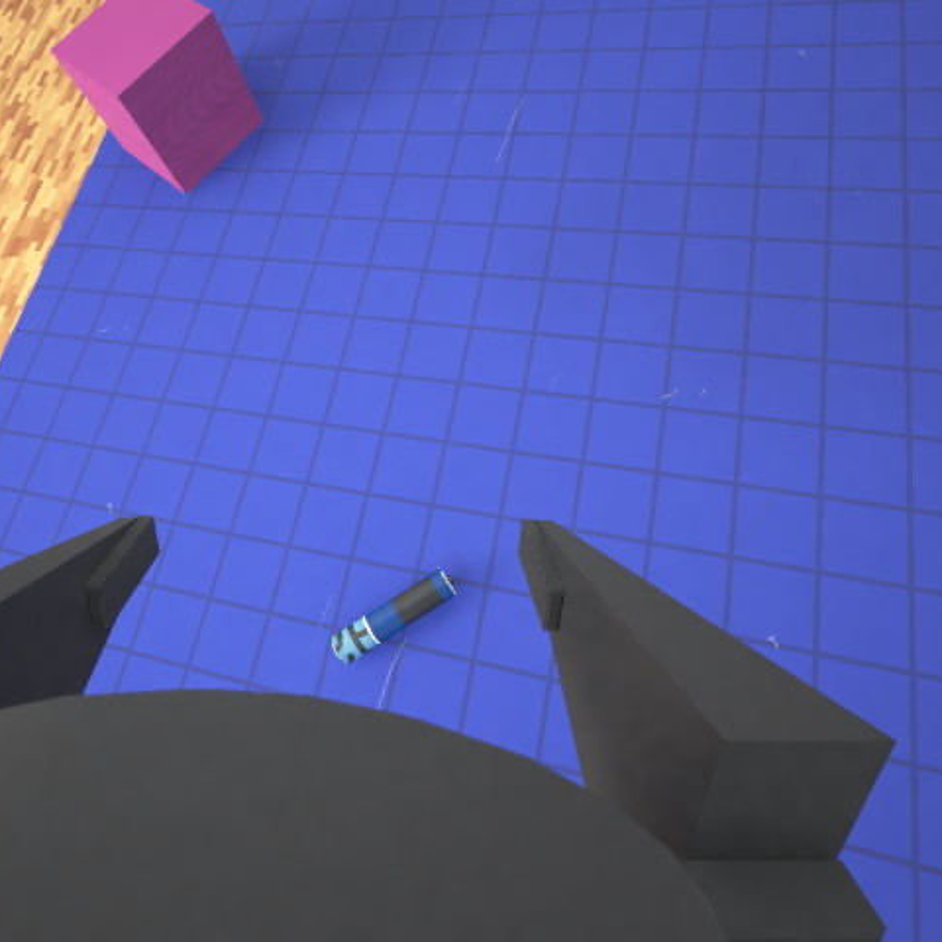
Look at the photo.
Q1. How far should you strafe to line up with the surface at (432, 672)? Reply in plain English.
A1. About 22 mm right.

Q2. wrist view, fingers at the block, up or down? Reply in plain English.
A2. In the picture, up.

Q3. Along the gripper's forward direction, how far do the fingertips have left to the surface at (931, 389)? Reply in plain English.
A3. It's 97 mm.

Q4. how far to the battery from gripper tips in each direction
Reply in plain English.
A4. 9 mm right, 71 mm down and 66 mm forward, relative to the hand.

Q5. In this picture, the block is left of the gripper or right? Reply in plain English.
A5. Left.

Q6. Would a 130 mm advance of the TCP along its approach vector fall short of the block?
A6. Yes.

